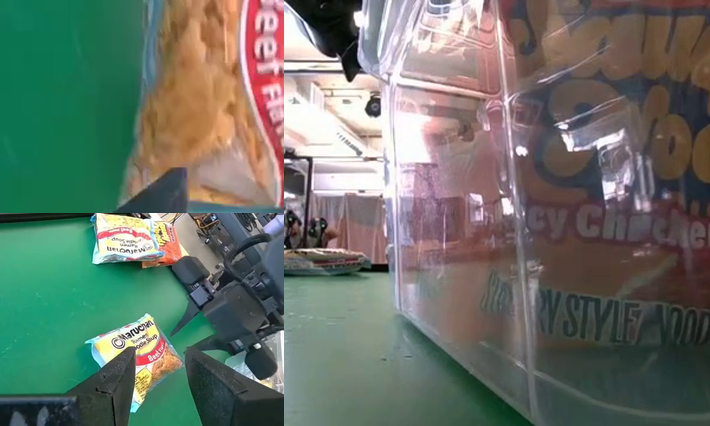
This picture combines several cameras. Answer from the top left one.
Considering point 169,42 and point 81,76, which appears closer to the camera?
point 169,42

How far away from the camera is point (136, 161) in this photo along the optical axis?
0.141m

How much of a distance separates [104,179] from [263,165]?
0.079 meters

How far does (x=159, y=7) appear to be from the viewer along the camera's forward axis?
0.132m

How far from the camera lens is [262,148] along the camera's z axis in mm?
121

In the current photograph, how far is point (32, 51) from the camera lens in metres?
0.182

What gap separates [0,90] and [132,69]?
5.7 cm

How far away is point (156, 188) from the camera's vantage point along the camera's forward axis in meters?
0.091

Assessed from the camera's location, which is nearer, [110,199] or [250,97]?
[250,97]

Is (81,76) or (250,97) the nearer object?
(250,97)

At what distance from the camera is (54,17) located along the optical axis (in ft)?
0.582

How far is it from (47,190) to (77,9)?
76mm

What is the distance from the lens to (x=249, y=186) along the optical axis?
0.125 meters

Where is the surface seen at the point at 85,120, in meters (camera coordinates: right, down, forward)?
(-0.022, 0.006, 0.180)

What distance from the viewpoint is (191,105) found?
4.91 inches

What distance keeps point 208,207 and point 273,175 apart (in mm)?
25

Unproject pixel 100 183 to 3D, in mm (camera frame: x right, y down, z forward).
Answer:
(-16, 32, 182)

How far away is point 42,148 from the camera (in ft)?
0.612

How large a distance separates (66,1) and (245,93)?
89mm

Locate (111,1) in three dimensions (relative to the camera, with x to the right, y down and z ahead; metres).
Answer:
(-0.011, -0.040, 0.171)

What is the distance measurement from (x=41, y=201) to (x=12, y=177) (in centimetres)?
1.6
